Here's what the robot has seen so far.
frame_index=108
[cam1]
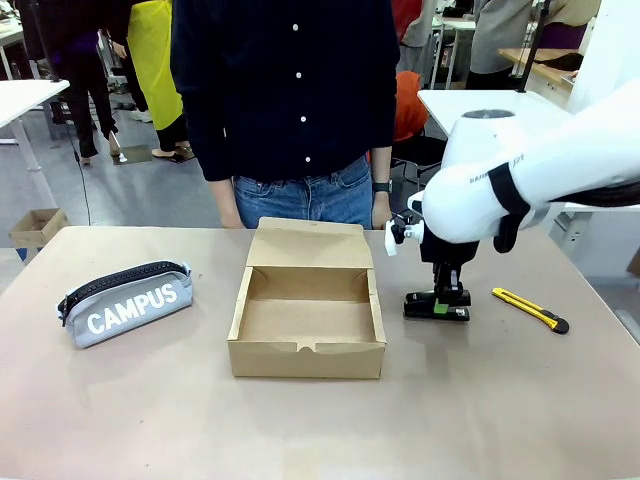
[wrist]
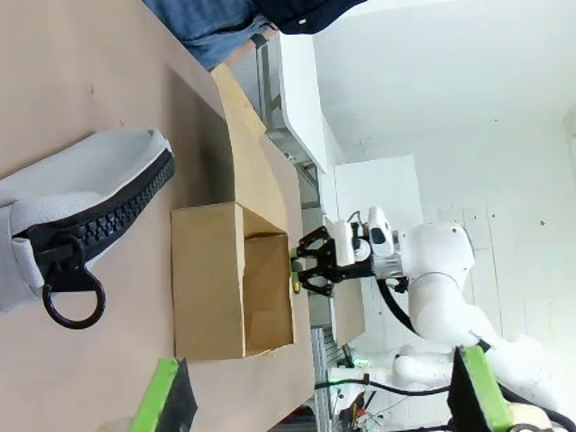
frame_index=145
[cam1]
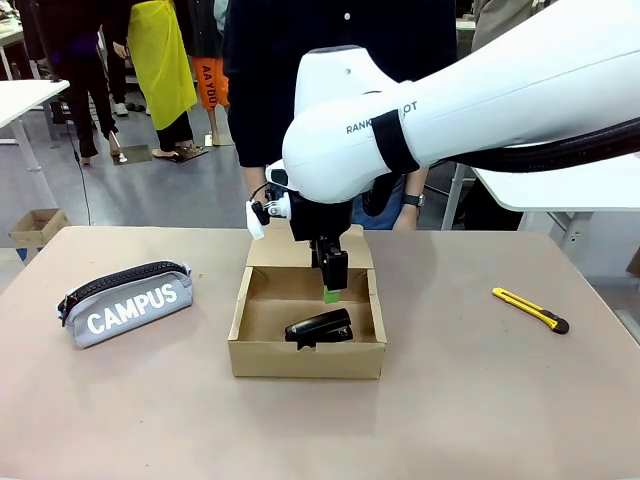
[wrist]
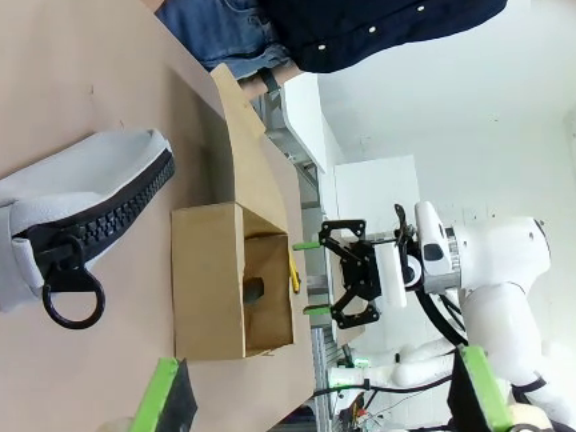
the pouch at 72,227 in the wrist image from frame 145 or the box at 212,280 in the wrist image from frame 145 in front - the pouch
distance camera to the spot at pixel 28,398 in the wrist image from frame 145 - 30.7 cm
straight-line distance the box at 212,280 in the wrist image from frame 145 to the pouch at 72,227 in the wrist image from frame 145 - 27.8 cm
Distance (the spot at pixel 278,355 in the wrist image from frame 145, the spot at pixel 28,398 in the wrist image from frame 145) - 63.8 cm
